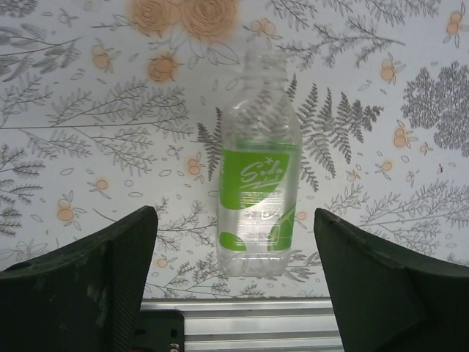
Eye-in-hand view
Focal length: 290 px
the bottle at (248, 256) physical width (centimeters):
5.4
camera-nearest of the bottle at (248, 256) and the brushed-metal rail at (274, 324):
bottle
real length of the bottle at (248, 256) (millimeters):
175
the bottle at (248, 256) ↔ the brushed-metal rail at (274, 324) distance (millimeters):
137
